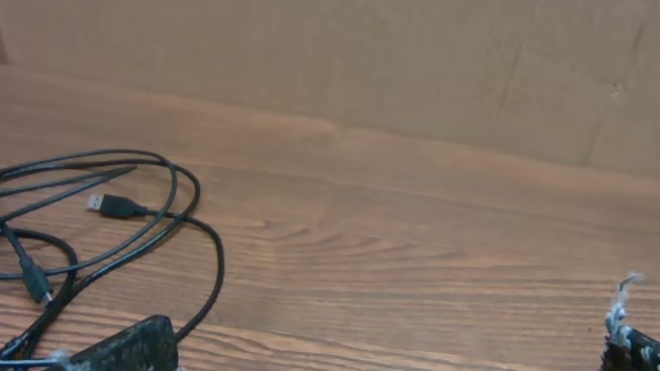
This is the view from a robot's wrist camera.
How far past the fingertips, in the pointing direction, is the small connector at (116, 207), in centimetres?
24.6 centimetres in the pointing direction.

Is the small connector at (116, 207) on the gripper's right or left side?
For the small connector at (116, 207), it's left.

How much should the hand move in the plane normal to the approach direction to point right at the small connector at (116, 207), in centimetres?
Go 23.1 centimetres left and 10.1 centimetres down.

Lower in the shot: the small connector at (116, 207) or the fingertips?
The fingertips are lower in the shot.

